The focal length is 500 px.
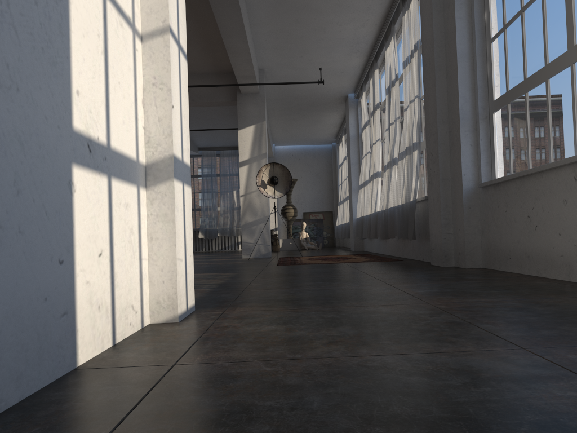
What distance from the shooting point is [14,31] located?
1.27 meters

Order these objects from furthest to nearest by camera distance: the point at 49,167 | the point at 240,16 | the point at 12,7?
the point at 240,16, the point at 49,167, the point at 12,7

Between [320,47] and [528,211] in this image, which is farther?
[320,47]

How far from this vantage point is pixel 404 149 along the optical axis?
24.4 ft

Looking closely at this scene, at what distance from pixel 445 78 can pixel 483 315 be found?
399cm

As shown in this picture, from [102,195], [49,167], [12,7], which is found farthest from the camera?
[102,195]

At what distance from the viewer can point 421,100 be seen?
7.06 m

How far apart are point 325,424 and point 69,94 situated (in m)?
1.28

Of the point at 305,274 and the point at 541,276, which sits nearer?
the point at 541,276

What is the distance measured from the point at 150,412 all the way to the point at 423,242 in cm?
601

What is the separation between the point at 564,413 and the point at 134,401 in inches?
37.8

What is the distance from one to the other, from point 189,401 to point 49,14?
1.17m

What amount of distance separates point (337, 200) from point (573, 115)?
15.3 m

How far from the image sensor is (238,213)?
743 inches

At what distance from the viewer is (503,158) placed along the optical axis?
4.84m

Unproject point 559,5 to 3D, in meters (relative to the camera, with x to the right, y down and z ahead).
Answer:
(1.88, -1.67, 3.76)

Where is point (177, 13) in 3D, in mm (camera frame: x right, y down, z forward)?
(-687, -1112, 2593)

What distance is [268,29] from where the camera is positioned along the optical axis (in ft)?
28.0

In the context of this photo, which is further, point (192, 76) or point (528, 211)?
point (192, 76)

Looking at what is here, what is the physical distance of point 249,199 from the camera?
10478 mm

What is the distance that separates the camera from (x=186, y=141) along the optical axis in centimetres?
269

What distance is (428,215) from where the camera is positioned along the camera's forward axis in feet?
21.4

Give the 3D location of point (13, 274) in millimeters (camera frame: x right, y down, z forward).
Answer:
(-727, 116, 1224)
